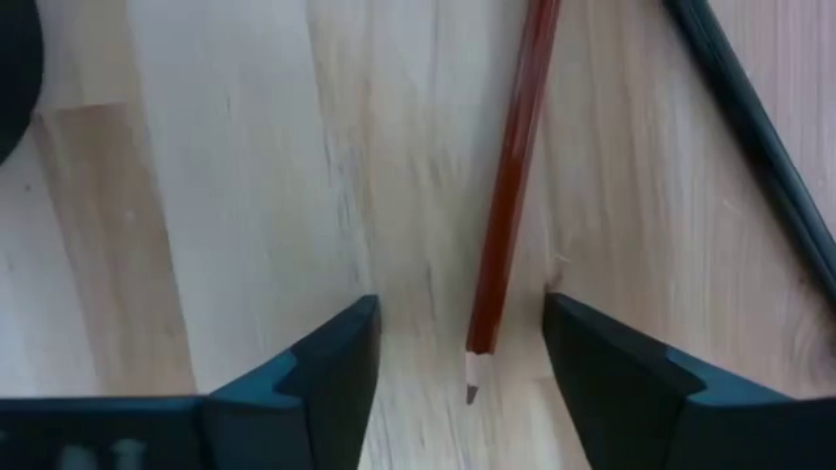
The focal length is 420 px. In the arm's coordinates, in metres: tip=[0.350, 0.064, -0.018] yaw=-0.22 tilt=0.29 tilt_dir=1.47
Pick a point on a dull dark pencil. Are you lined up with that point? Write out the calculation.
Dull dark pencil: at (738, 106)
Spot straight below the gripper: (460, 309)
Gap right in the image ≈ 0.067 m
Gap up in the image ≈ 0.052 m
Image right, in the arm's axes = (cos(yaw), sin(yaw)) = (cos(-0.22), sin(-0.22)) = (0.976, -0.218)
Image up, in the arm's axes = (-sin(yaw), cos(yaw)) = (0.218, 0.976)
Move = gap right * image right + gap up * image up = 0.067 * (0.976, -0.218) + 0.052 * (0.218, 0.976) = (0.077, 0.036) m
Target = tip + move = (0.350, 0.064) + (0.077, 0.036) = (0.427, 0.100) m
Distance to move = sqrt(0.077^2 + 0.036^2) = 0.085 m
Lined up (within 0.02 m)? 0.085 >= 0.02, so no
